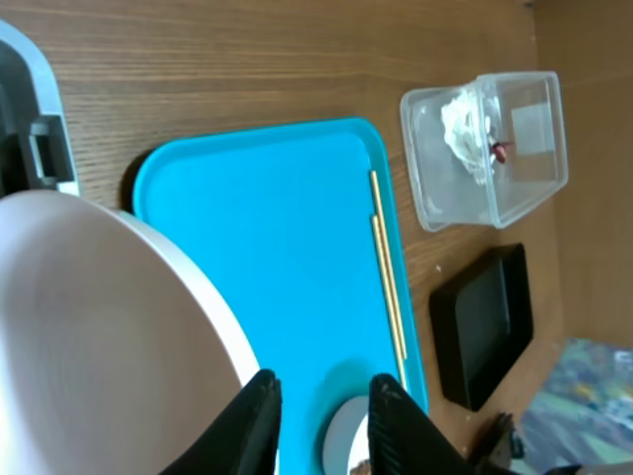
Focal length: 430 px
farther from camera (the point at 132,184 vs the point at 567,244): point at 567,244
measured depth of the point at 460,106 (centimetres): 60.0
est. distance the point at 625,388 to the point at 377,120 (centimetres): 96.8
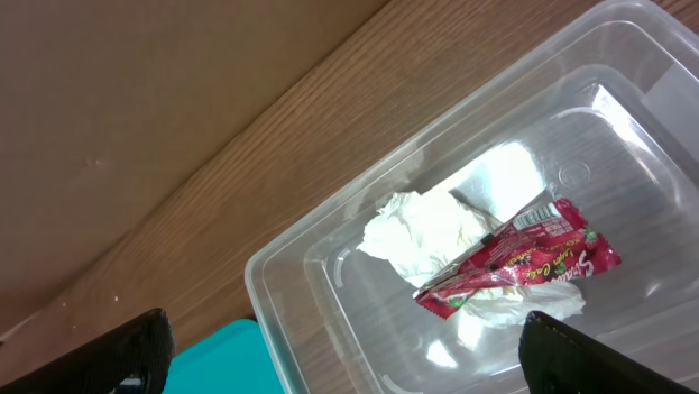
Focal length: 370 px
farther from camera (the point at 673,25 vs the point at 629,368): point at 673,25
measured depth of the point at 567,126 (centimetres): 28.6
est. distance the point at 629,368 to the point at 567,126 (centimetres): 26.7
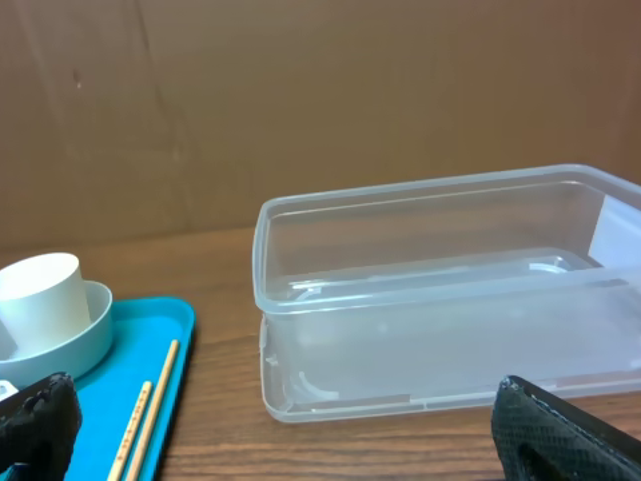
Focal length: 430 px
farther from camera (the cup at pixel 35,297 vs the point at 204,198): point at 204,198
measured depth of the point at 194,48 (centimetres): 52.3
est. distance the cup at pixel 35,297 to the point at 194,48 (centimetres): 35.4
